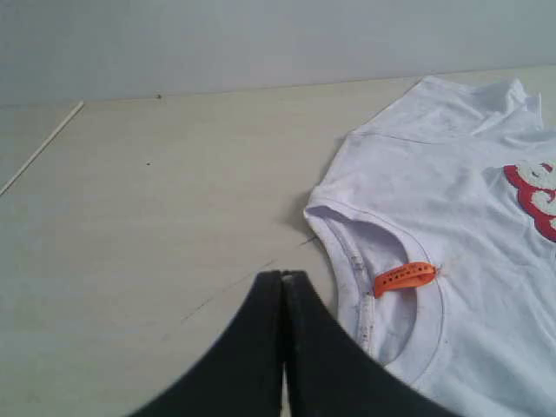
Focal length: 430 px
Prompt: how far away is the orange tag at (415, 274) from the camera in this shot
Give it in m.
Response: Roughly 0.323 m.

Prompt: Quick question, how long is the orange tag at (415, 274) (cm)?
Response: Roughly 4.9 cm.

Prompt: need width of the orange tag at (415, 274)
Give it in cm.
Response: Roughly 1.5 cm.

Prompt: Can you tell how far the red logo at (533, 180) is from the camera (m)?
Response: Roughly 0.413 m.

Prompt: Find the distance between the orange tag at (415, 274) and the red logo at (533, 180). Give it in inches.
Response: Roughly 7.2 in.

